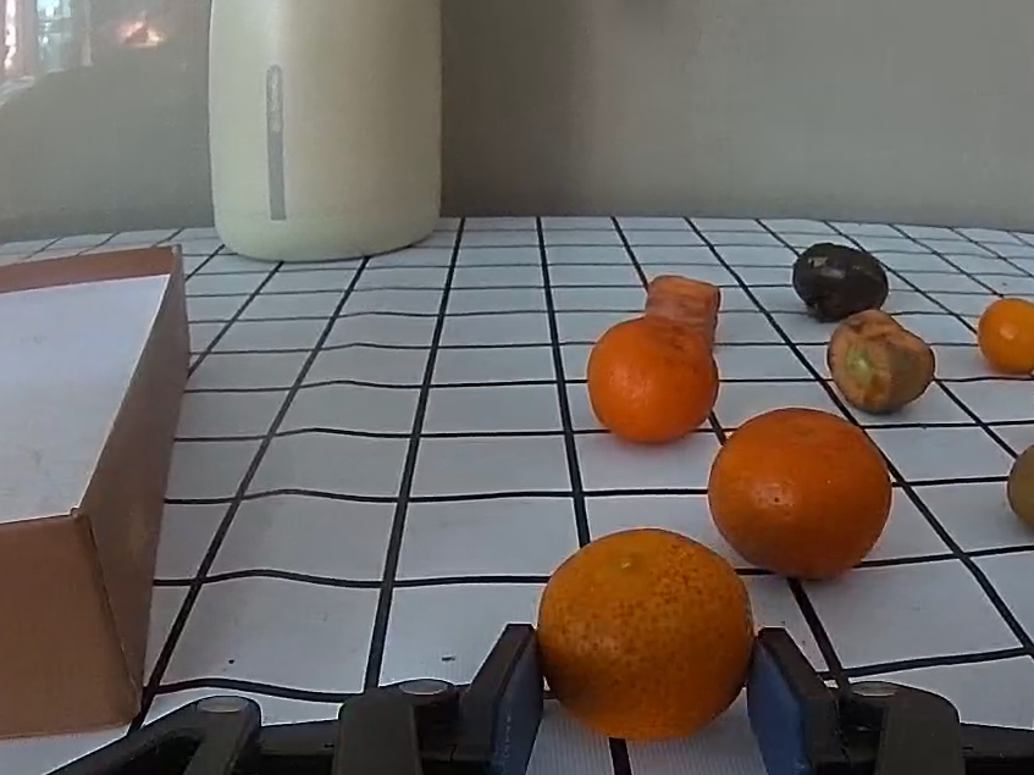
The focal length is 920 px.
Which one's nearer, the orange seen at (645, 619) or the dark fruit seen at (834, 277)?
The orange
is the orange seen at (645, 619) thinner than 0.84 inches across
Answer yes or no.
No
